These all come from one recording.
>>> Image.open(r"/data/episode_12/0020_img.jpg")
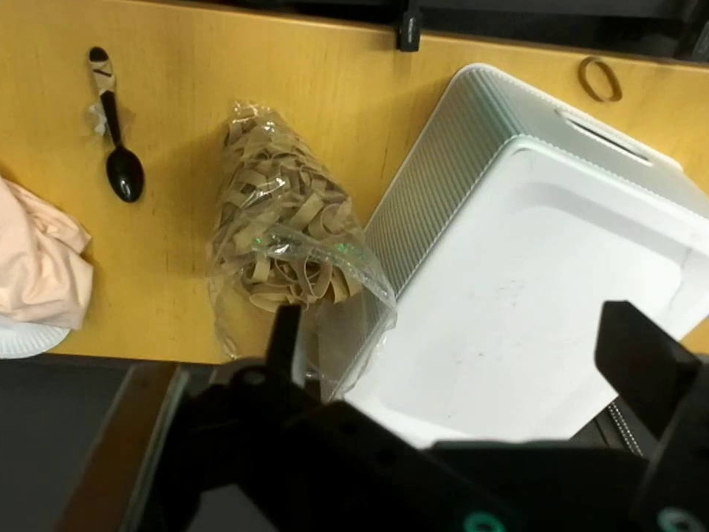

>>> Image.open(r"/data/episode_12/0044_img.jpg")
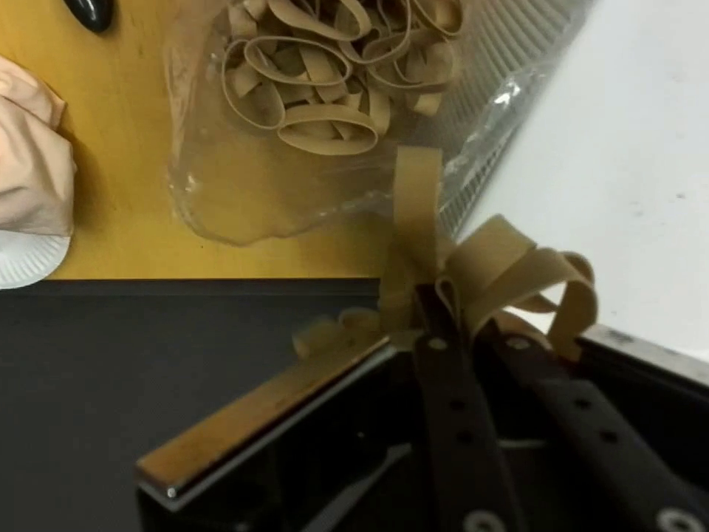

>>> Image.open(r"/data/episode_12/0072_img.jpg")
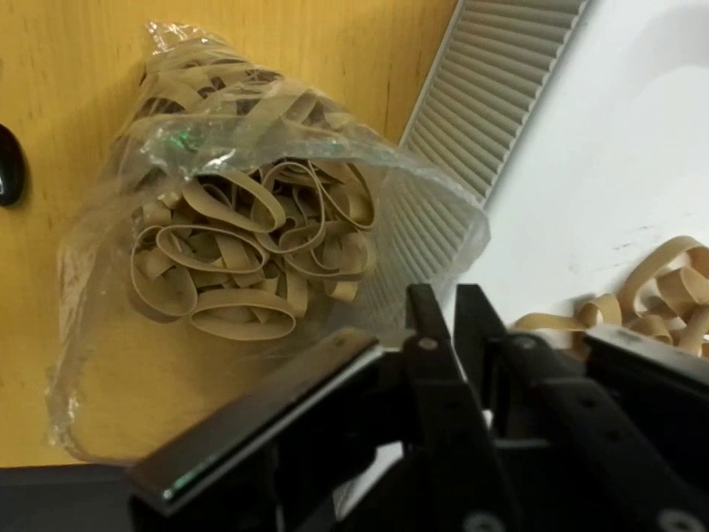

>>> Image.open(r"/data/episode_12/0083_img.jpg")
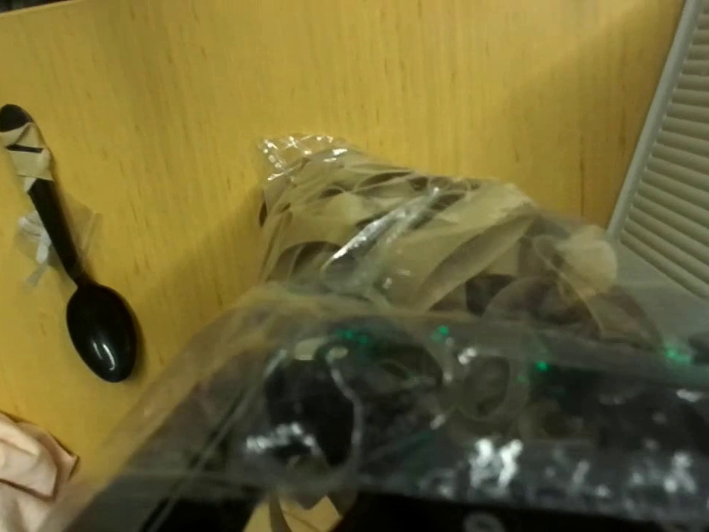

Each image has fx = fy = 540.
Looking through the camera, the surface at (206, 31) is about 10.4 inches away.
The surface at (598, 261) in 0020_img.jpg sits 18.5 inches from the camera.
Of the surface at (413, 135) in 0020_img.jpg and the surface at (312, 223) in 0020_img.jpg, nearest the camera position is the surface at (312, 223) in 0020_img.jpg.
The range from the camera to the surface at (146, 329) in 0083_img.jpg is 12.6 inches.
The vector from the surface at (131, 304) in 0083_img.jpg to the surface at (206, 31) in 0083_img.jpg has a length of 6.2 inches.
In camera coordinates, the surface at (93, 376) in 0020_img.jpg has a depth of 29.5 inches.
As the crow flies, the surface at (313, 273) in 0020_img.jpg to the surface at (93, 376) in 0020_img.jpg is 18.2 inches.
